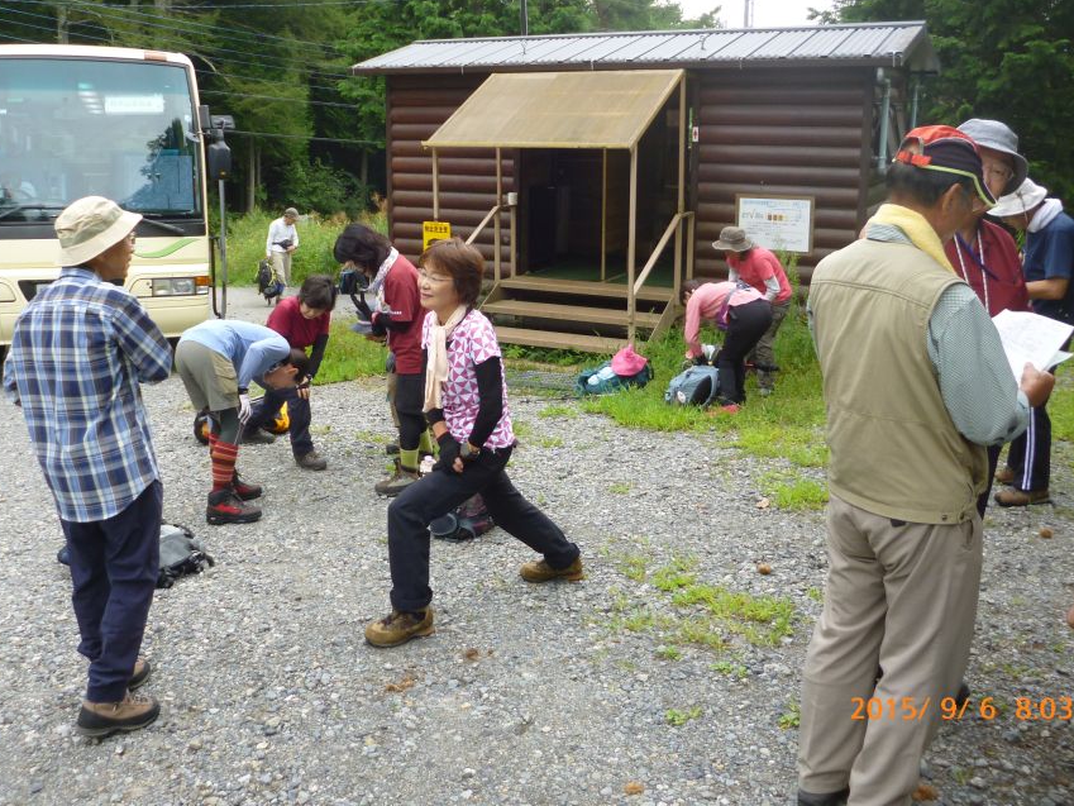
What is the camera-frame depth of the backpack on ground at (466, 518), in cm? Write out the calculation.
Edge pixels: (432, 538), (488, 510)
Physical size across the view ≈ 34.0 cm
Size in the image = √((488 - 432)² + (538 - 510)²) = 63 px
Focal length ≈ 950 px
Distance from the camera = focal length × physical size / size in the image = 950 × 34.0 / 63 = 512.7 cm
